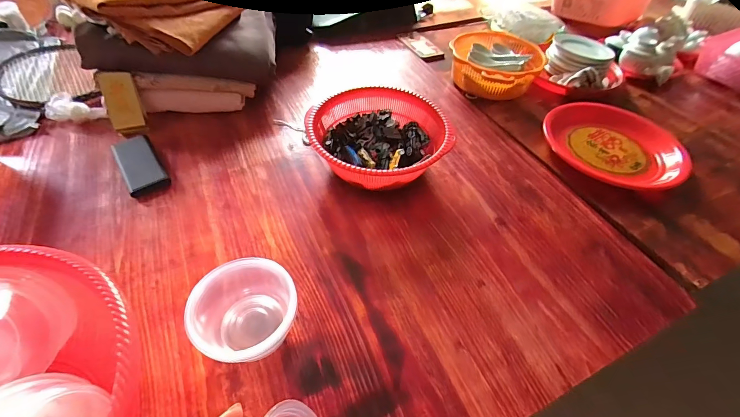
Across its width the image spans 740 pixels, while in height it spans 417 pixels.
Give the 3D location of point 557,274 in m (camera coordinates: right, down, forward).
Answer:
(0.276, 0.097, 0.509)

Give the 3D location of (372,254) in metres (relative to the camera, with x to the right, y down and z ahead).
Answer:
(0.003, 0.069, 0.516)

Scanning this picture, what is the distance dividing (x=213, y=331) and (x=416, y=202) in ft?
1.17

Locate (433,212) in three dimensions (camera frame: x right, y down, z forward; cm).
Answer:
(10.7, 0.7, 57.4)

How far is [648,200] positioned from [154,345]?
80.0 cm

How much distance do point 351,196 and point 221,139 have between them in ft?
0.96

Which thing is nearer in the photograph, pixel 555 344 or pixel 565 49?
pixel 555 344

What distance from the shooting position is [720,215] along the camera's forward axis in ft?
2.02

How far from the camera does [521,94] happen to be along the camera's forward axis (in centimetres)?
81.3

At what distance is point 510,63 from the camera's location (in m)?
0.81

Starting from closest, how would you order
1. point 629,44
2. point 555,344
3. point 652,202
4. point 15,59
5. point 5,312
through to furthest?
1. point 5,312
2. point 555,344
3. point 652,202
4. point 15,59
5. point 629,44

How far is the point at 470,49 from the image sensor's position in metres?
0.83

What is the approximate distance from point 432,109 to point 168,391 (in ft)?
1.81

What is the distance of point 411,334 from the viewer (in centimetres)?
44.2

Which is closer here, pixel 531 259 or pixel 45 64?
pixel 531 259

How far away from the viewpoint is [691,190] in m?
0.64

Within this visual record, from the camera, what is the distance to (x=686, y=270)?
50.6cm

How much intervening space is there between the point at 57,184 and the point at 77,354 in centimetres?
33.5

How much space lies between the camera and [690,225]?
1.888 feet

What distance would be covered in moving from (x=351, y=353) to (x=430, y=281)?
14.8 cm

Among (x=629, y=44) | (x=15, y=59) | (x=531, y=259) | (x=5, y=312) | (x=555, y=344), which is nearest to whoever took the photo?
(x=5, y=312)

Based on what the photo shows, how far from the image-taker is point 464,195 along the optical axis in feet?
1.98

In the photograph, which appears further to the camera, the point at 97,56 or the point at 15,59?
the point at 15,59
